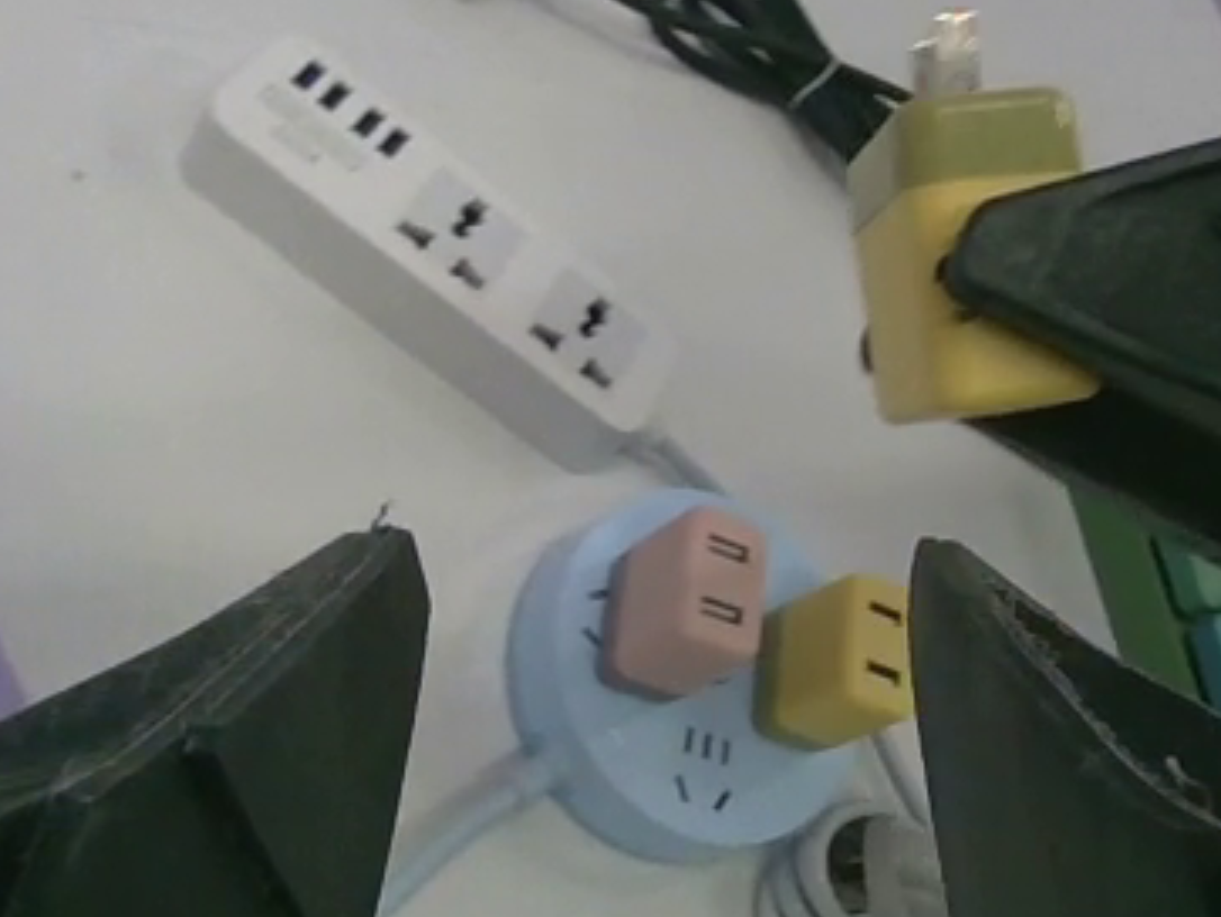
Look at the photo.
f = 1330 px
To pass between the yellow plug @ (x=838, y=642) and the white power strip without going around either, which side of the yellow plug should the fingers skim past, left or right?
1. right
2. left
2.
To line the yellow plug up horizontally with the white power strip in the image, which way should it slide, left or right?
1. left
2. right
1.
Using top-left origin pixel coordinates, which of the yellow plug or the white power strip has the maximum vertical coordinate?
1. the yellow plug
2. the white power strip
1.
